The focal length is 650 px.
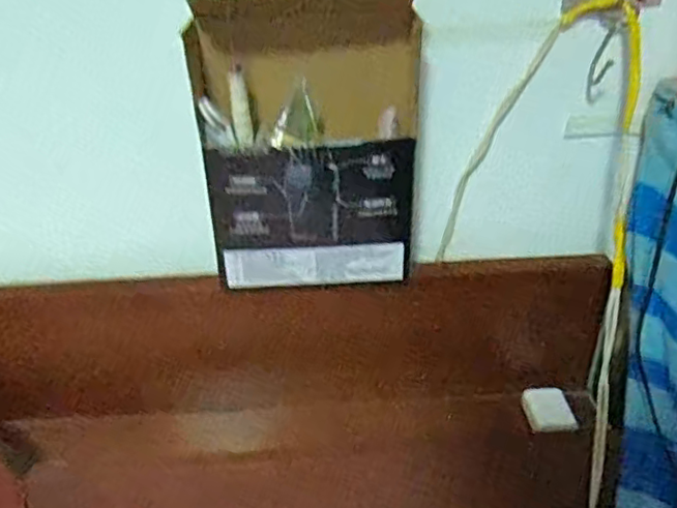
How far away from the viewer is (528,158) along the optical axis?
58.3 centimetres

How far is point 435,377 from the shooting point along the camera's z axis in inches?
25.14

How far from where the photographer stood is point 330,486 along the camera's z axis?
0.64m

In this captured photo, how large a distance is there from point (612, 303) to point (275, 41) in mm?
342

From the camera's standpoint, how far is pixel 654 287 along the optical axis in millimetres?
540

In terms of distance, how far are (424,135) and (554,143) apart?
11.5 cm

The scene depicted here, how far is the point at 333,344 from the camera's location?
2.056 ft

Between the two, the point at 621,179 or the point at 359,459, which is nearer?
the point at 621,179

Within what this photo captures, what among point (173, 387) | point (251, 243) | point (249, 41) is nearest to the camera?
point (249, 41)

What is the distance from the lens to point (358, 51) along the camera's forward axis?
488 mm

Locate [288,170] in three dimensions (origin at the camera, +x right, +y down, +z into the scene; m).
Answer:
(-0.038, -0.064, 0.497)

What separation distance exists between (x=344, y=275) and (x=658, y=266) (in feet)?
0.83

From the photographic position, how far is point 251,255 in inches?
21.00

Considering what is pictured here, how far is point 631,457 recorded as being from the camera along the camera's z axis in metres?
0.58

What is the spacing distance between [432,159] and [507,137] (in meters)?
0.07

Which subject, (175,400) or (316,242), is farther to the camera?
(175,400)

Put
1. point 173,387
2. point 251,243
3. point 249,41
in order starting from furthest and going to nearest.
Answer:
point 173,387
point 251,243
point 249,41

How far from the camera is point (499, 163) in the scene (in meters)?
0.59

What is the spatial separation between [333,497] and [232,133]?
36.9cm

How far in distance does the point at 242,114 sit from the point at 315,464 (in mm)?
348

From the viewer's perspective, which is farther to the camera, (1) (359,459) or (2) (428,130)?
(1) (359,459)

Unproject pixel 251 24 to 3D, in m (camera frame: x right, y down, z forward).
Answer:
(-0.062, -0.163, 0.466)

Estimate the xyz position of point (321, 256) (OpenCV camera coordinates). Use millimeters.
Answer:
(-14, 2, 543)
